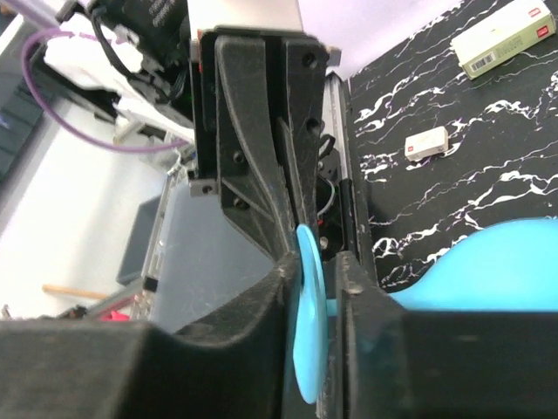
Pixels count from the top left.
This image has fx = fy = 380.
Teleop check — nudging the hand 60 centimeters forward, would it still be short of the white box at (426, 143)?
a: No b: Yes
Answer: a
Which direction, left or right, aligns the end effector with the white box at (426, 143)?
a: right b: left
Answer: a
